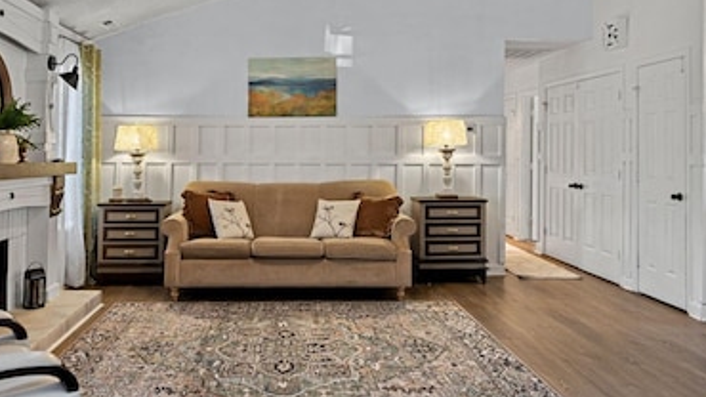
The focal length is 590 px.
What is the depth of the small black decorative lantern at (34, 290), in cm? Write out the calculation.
Edge pixels: (36, 265), (33, 309)
Actual span ≈ 32.9 cm
Apparent span = √((36 − 33)² + (309 − 265)²) = 44 px
Distance = focal length × actual span ÷ apparent span = 590 × 32.9 ÷ 44 = 441.2 cm
